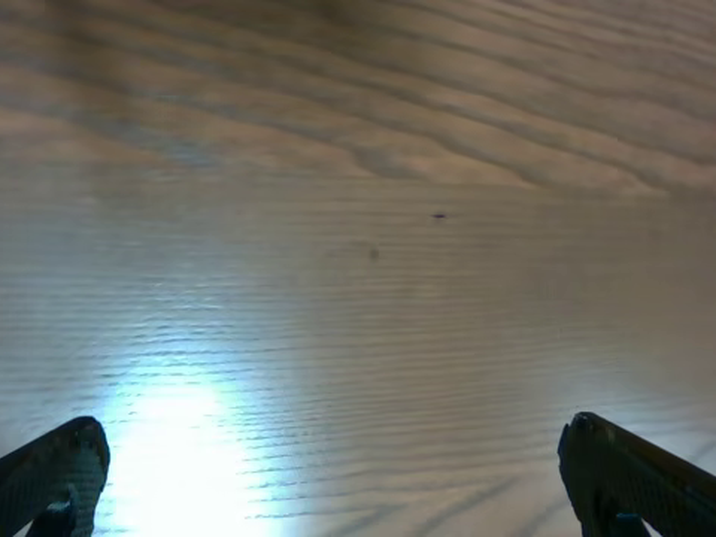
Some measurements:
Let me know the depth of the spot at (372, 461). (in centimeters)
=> 26.0
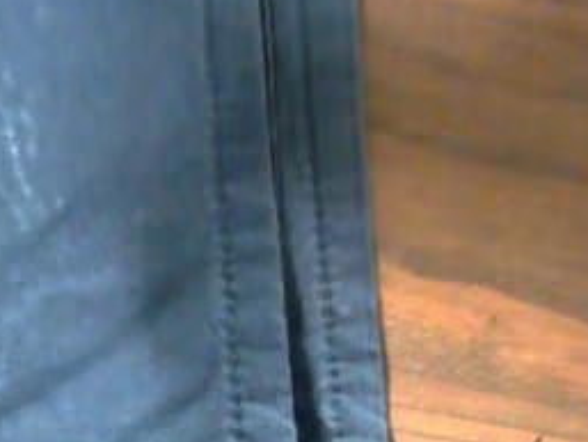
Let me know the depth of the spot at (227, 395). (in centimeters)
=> 16.2
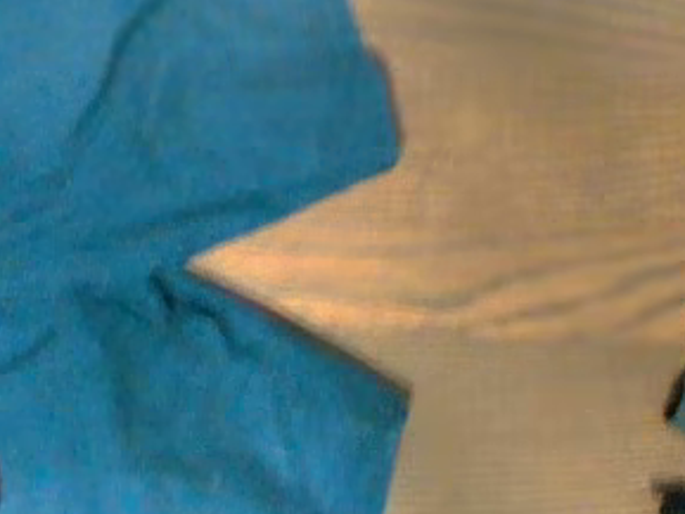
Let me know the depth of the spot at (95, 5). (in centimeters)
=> 47.8
